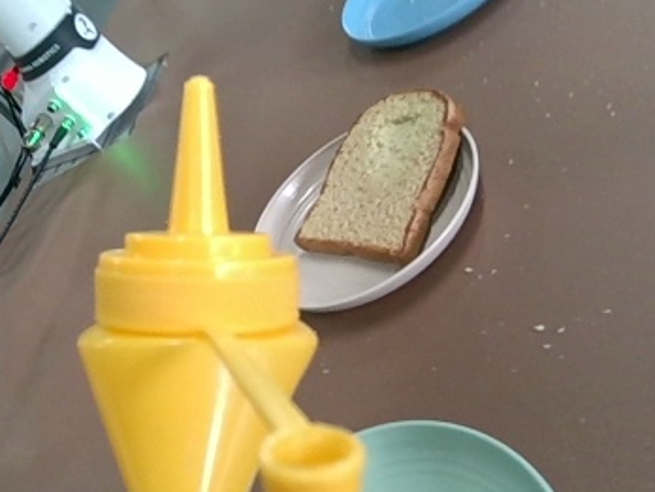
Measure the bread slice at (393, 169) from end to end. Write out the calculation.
Real span ~ 14.2 cm
Edges: (352, 255), (432, 91)
Span in the image = sqrt((432 - 352)**2 + (255 - 91)**2) = 182 px
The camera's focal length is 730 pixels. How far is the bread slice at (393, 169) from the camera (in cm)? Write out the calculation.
Depth = focal length * real span / span in the image = 730 * 14.2 / 182 = 57.0 cm
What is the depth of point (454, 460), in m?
0.40
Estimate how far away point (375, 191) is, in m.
0.56
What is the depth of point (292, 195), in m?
0.63
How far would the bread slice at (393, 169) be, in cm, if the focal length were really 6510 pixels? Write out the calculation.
Depth = focal length * real span / span in the image = 6510 * 14.2 / 182 = 507.9 cm
